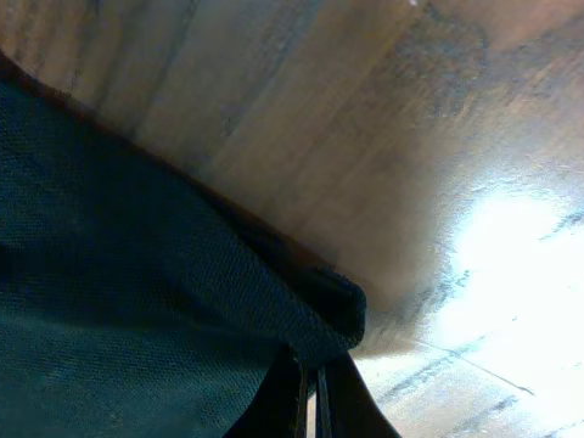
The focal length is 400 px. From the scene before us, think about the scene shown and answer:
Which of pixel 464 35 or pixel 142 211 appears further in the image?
pixel 142 211

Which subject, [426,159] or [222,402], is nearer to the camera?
[426,159]

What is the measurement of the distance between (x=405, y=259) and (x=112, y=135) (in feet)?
0.223

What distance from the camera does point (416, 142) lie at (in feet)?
0.246

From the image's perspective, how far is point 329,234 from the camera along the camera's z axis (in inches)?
3.36

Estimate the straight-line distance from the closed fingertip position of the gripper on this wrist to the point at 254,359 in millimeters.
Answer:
14

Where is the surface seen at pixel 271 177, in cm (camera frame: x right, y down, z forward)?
(-0.4, -0.9, 8.3)

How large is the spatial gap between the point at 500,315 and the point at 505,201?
2.7cm

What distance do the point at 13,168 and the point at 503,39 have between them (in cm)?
10.2

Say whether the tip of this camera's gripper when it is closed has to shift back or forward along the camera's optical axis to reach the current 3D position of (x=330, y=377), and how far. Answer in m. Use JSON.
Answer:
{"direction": "back", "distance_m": 0.025}

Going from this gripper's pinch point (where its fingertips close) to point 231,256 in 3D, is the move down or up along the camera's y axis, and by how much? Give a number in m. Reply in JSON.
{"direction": "up", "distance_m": 0.026}

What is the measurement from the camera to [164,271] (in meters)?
0.093

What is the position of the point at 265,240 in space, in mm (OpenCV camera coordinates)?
(-6, 5, 87)

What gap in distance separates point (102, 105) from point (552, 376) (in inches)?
4.61

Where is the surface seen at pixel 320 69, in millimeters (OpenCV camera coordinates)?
(5, -28, 73)

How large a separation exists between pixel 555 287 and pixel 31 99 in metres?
0.117

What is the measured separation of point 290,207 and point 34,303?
0.066 metres

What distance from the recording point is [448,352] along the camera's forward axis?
9.1cm

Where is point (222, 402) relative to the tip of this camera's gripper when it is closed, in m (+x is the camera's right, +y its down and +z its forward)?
(-0.023, 0.013, 0.009)

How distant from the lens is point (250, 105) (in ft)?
0.256

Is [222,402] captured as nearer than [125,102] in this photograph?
No

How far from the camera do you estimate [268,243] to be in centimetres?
8.8

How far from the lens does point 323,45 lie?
72mm

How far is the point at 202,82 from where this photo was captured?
0.256 feet

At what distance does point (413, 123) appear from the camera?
0.074m
